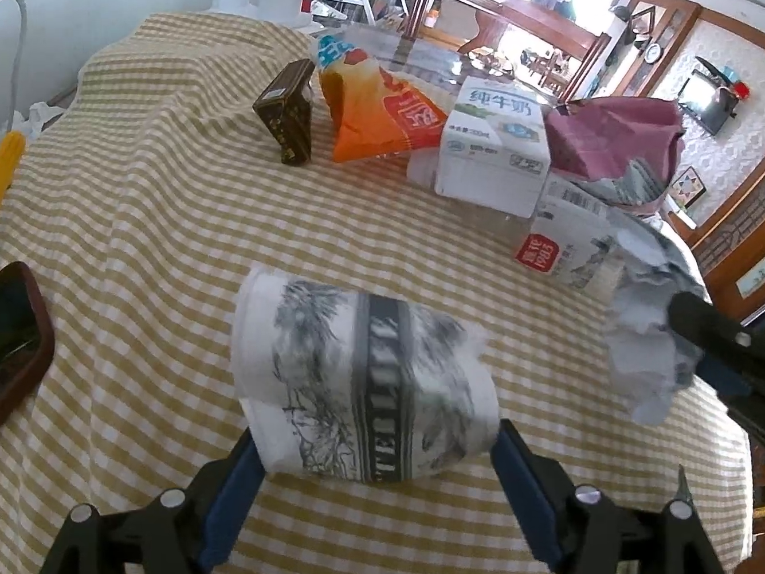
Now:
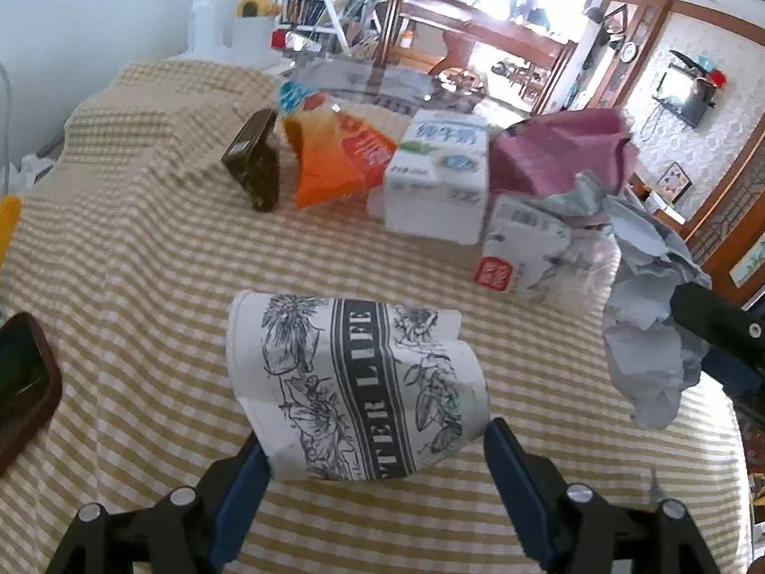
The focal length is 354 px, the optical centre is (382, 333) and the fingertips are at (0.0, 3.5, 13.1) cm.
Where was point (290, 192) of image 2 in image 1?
[323, 148]
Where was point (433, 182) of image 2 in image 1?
[495, 146]
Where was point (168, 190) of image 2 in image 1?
[188, 137]
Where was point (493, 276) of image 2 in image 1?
[538, 255]
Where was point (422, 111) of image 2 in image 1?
[471, 78]
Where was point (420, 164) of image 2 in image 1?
[480, 126]
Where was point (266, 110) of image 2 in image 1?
[303, 60]
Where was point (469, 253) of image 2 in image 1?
[515, 228]
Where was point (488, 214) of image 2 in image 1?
[542, 189]
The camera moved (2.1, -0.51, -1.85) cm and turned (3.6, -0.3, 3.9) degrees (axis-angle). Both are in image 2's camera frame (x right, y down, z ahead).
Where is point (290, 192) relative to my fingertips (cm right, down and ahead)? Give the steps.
Same point in image 1: (323, 148)
Lens distortion: significant, but it mostly cancels in the depth
Without the rotation = (323, 148) rotated by (-3.6, 0.3, -3.9) degrees = (315, 180)
Parallax in x = 315 - 290 = 25 px
Pixels from centre = 315 - 382 = -67 px
Depth = (focal length * move right - pixels from centre * move ahead) / parallax = (354 * 2.1 - (-67) * (-1.85)) / 25 = (743.4 - 123.95) / 25 = 619.45 / 25 = 24.8 cm
Right of the camera ~ -7.0 cm
Down from the camera ~ -10.7 cm
From the fingertips = (right, down, depth) - fingertips = (-7.0, -10.7, 24.8) - (0.0, 3.5, 13.1) = (-7.0, -14.2, 11.7) cm
Between the fingers? no
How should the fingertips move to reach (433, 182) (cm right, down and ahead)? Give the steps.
Same point in image 1: (495, 146)
Lens distortion: too large to triangulate
Estimated depth ~ 16.3 cm
Right of the camera ~ 2.5 cm
Down from the camera ~ -7.5 cm
From the fingertips = (right, down, depth) - fingertips = (2.5, -7.5, 16.3) - (0.0, 3.5, 13.1) = (2.5, -11.0, 3.2) cm
Between the fingers? no
